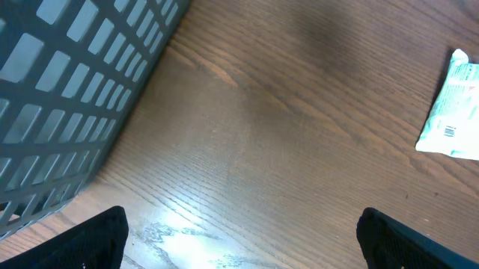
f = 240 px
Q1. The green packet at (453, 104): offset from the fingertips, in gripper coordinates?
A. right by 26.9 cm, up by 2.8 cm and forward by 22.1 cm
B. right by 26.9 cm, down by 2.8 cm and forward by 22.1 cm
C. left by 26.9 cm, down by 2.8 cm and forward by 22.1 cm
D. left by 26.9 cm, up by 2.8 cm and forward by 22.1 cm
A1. B

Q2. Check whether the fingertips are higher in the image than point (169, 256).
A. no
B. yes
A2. B

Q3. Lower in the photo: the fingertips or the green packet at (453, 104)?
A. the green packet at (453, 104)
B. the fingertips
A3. B

